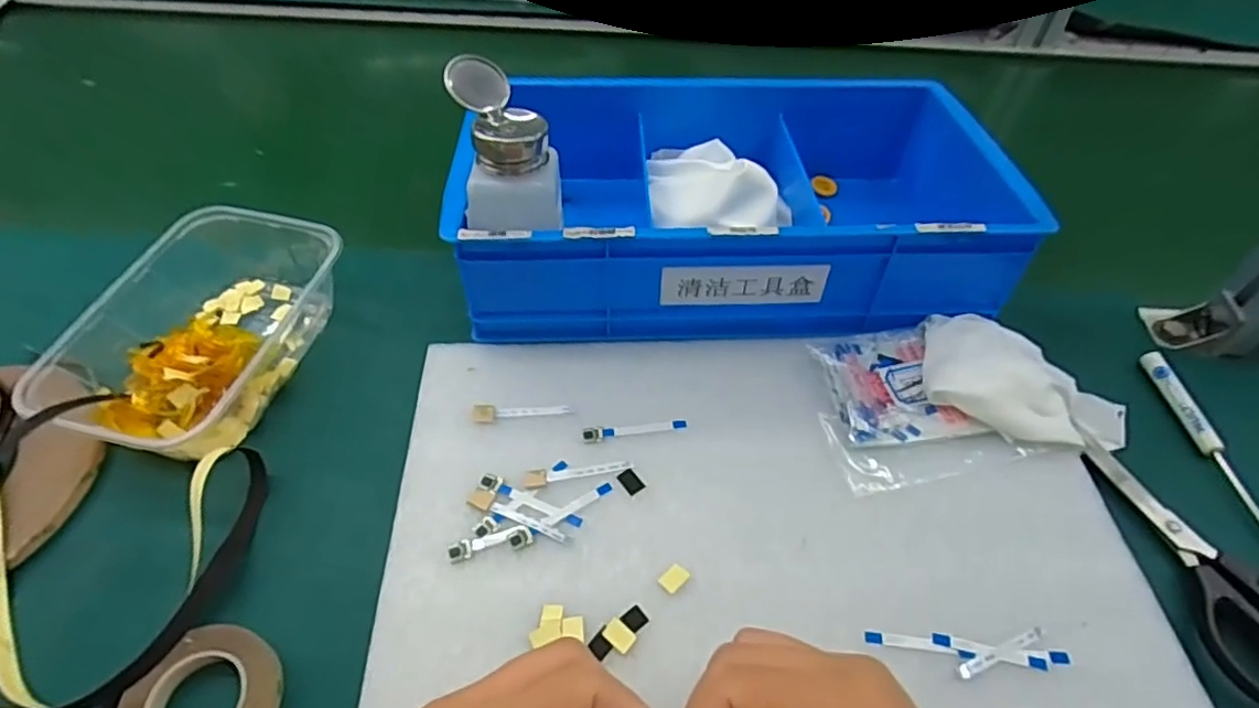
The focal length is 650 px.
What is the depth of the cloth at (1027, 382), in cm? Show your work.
Edges: (924, 343), (1125, 438)
Actual size ≈ 13.2 cm
Apparent size = √((1125 − 924)² + (438 − 343)²) = 222 px
Depth = focal length × actual size / apparent size = 650 × 13.2 / 222 = 38.6 cm
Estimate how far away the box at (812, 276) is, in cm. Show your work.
Edges: (439, 222), (1059, 222)
Actual size ≈ 43.7 cm
Apparent size = 1059 − 439 = 620 px
Depth = focal length × actual size / apparent size = 650 × 43.7 / 620 = 45.8 cm
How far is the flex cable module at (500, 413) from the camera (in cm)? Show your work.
Edges: (471, 413), (571, 413)
Actual size ≈ 5.9 cm
Apparent size = 571 − 471 = 100 px
Depth = focal length × actual size / apparent size = 650 × 5.9 / 100 = 38.4 cm
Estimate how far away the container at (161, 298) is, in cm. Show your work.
Edges: (99, 439), (317, 222)
Actual size ≈ 18.8 cm
Apparent size = √((317 − 99)² + (439 − 222)²) = 308 px
Depth = focal length × actual size / apparent size = 650 × 18.8 / 308 = 39.7 cm
